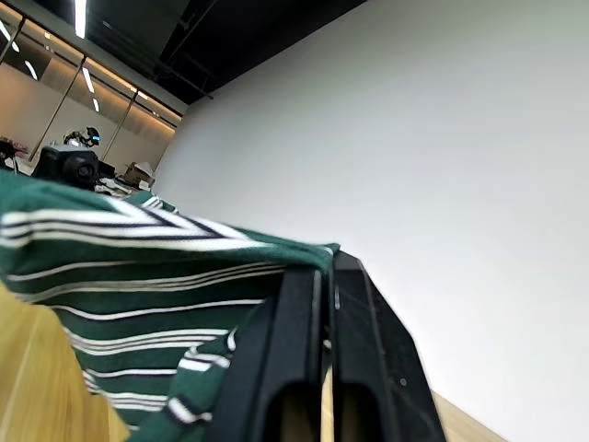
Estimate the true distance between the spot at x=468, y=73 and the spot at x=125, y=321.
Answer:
It comes to 1.057 m.
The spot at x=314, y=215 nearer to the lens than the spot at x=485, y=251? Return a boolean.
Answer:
False
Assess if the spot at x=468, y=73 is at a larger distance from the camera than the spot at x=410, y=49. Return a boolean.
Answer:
False
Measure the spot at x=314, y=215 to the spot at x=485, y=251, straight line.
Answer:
Roughly 0.577 m in a straight line.
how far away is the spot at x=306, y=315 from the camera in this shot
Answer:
Its depth is about 0.065 m.
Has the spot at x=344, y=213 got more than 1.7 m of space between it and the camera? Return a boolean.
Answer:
False
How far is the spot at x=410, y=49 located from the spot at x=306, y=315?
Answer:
Around 1.290 m.
